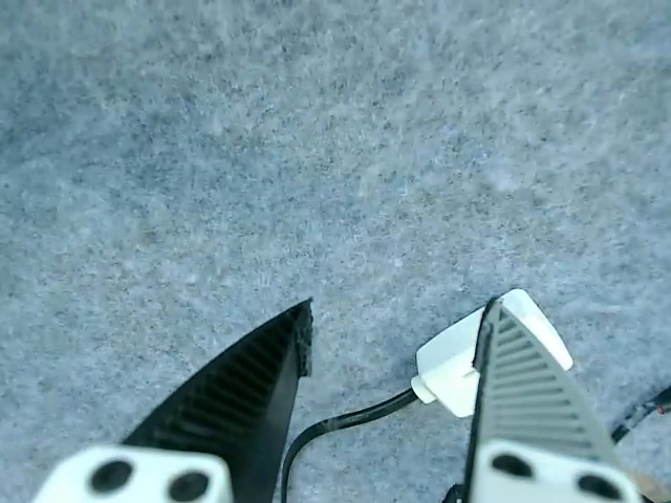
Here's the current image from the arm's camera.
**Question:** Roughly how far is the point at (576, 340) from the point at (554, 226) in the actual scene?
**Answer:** ~5.4 cm

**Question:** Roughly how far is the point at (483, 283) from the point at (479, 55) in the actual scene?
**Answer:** ~7.9 cm

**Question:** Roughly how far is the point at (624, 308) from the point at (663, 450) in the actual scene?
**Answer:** ~9.2 cm

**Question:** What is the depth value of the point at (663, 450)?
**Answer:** It's 21.9 cm away.

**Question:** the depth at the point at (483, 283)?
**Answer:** I'd estimate 17.4 cm.

